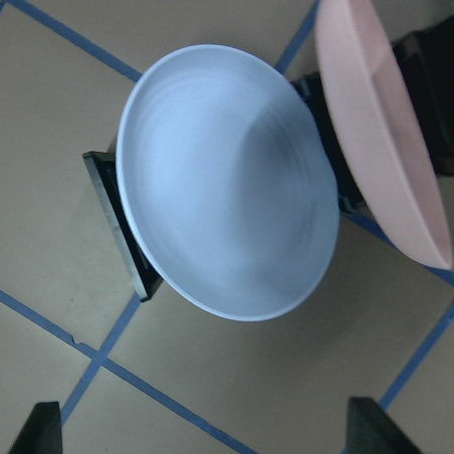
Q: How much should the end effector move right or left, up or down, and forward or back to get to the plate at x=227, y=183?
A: right: 37 mm; up: 82 mm; forward: 211 mm
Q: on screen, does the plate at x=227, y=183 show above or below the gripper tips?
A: above
